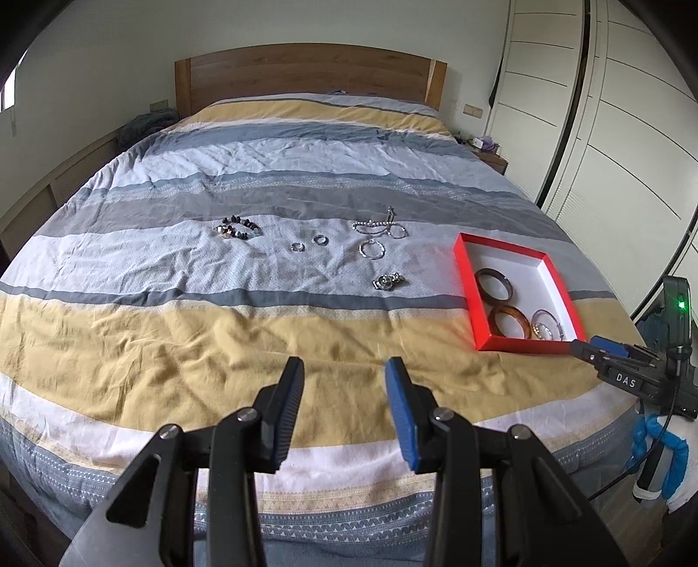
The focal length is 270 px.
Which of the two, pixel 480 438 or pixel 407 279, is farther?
pixel 407 279

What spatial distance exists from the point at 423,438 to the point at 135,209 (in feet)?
2.290

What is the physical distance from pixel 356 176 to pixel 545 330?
1.780ft

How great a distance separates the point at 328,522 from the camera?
0.511 ft

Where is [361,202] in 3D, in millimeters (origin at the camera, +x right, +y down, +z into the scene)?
(33, -186, 526)

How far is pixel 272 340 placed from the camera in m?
0.286

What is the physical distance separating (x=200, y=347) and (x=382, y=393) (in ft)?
0.672

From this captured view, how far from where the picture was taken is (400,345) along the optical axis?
0.997 ft

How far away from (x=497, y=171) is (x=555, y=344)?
1777mm

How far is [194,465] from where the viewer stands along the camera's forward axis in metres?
0.060

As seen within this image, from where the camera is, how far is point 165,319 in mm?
286

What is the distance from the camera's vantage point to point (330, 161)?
708mm

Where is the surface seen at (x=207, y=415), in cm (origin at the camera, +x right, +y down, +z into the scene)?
(-13.4, 11.8, 21.5)

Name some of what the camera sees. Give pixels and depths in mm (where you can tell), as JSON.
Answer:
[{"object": "striped duvet", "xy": [217, 332], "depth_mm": 282}, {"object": "red box", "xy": [464, 279], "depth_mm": 374}, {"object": "chain", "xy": [378, 226]}, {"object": "twisted bracelet", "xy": [371, 250]}, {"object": "wooden headboard", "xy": [306, 74], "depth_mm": 1278}, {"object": "bead bracelet", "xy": [238, 229]}]

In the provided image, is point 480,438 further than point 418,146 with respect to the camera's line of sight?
No

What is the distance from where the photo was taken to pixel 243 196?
0.506 meters

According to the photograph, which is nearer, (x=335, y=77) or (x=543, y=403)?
(x=543, y=403)

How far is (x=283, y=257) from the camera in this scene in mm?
385
